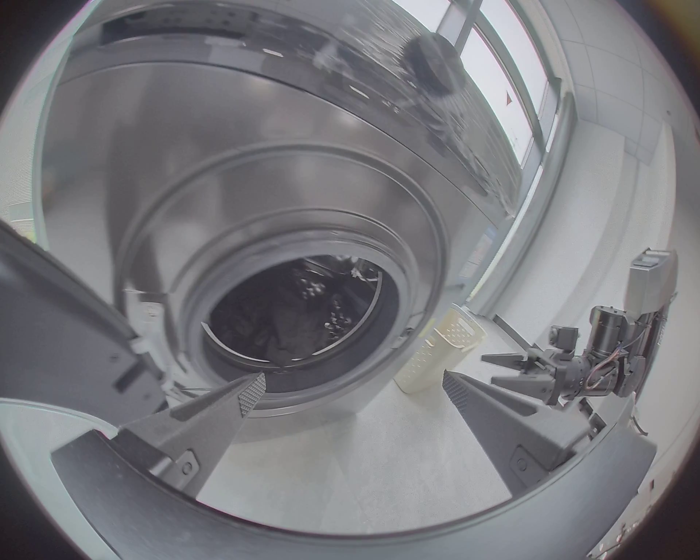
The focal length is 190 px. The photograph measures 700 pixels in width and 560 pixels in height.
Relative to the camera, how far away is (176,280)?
12.0cm

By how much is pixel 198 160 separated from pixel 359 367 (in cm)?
37.5

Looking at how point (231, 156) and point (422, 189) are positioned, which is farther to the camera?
point (422, 189)

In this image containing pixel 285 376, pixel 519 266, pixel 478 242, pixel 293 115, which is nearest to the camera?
pixel 293 115

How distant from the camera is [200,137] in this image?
7.5cm

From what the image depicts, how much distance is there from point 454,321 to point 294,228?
1.005 m

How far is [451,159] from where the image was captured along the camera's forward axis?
151 millimetres

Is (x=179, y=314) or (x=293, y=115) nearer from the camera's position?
(x=293, y=115)

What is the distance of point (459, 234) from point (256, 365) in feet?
1.276

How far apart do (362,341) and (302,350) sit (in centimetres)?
12.3

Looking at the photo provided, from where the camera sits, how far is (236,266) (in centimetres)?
13.7

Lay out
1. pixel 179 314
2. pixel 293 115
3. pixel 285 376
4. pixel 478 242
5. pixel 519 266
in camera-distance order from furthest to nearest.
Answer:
pixel 519 266 > pixel 285 376 > pixel 478 242 > pixel 179 314 > pixel 293 115

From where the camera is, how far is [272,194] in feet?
0.394

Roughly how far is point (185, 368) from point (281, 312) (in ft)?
0.715

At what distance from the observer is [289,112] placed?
0.290 ft

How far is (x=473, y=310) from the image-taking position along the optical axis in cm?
185.3

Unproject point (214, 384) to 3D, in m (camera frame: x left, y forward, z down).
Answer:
(0.186, 0.207, 0.145)

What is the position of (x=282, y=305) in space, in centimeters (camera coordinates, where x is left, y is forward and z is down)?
(14.3, 38.9, 5.5)

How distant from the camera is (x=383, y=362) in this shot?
0.380 metres

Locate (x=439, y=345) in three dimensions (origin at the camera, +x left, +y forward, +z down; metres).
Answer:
(-0.318, 0.607, 0.234)

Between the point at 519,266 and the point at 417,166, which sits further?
the point at 519,266

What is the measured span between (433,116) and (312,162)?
0.106m

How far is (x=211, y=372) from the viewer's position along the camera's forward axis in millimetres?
194
